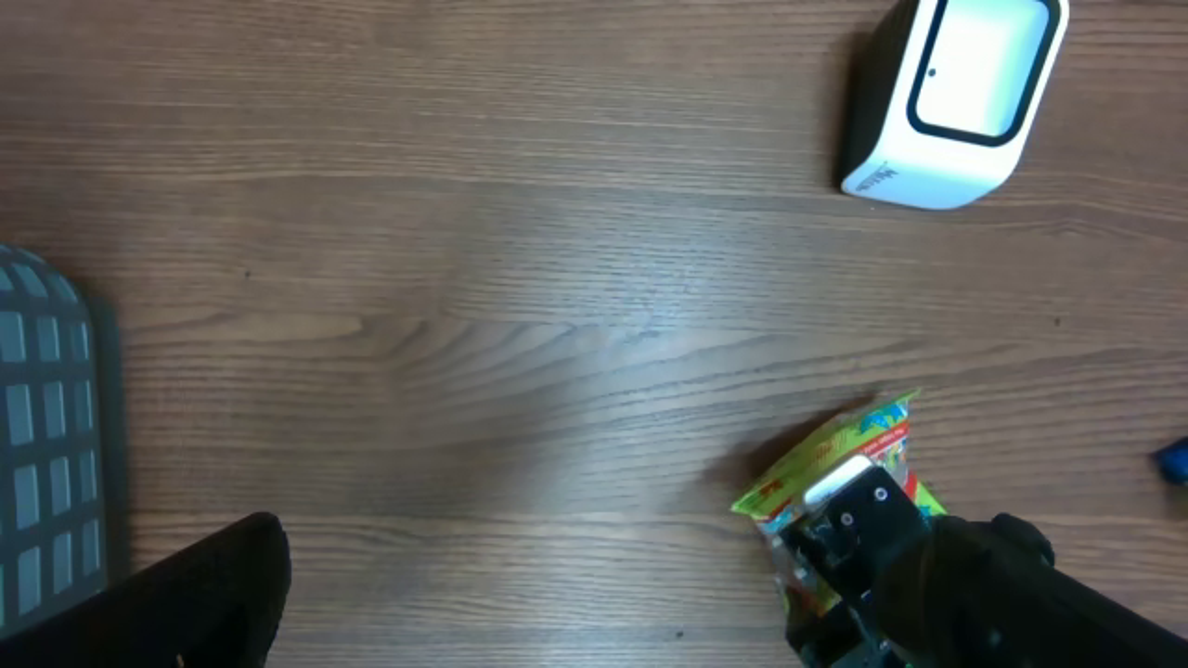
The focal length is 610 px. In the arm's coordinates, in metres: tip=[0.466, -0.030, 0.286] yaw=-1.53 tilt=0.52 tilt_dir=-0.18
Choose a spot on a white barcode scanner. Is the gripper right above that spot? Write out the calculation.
White barcode scanner: pixel (958, 56)
Where the gripper would land: (536, 410)
Offset right in the picture ~ 0.231 m
Offset up in the picture ~ 0.207 m
Picture right, in the arm's axes = (cos(yaw), sin(yaw)) = (cos(-1.53), sin(-1.53)) = (0.041, -0.999)
Picture up, in the arm's axes = (-sin(yaw), cos(yaw)) = (0.999, 0.041)
Move = offset right * picture right + offset up * picture up = 0.231 * (0.041, -0.999) + 0.207 * (0.999, 0.041) = (0.216, -0.222) m
Target = tip + move = (0.466, -0.030) + (0.216, -0.222) = (0.682, -0.252) m
Length of the move = sqrt(0.216**2 + (-0.222)**2) = 0.310 m
Lined up (within 0.02 m)? 0.310 >= 0.02, so no
